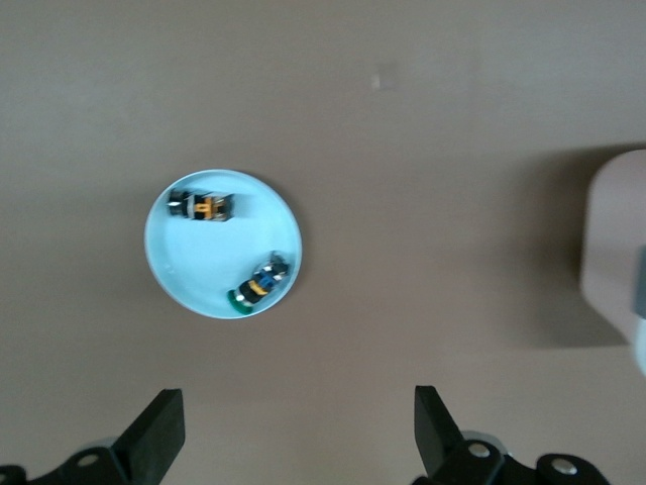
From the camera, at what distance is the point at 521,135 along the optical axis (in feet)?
1.431

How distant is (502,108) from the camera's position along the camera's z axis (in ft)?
1.406

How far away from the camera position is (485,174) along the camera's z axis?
450 millimetres

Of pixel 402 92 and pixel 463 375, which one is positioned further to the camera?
pixel 463 375

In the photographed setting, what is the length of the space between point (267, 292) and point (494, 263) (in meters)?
0.277

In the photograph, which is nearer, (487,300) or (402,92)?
(402,92)

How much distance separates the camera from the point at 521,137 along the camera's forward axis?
1.433 feet

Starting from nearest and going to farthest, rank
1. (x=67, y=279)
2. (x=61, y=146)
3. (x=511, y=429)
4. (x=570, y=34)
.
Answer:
1. (x=570, y=34)
2. (x=61, y=146)
3. (x=67, y=279)
4. (x=511, y=429)

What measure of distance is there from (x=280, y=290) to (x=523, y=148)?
1.069 feet

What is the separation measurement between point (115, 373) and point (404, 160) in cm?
47.8

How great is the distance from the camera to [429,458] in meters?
0.127

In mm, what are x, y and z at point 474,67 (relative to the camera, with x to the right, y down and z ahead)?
(160, -193, 417)

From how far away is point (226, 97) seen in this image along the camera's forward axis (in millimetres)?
433

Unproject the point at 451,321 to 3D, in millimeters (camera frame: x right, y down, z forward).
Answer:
(161, 97, 503)

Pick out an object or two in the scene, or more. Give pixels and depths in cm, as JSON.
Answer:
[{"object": "orange switch", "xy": [203, 204], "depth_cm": 42.9}, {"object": "green cap", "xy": [237, 304], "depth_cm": 46.6}, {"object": "light blue plate", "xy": [192, 265], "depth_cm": 48.5}]

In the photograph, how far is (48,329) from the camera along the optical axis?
52.1 centimetres

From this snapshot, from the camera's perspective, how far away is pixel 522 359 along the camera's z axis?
1.694ft

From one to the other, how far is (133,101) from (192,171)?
3.85 inches
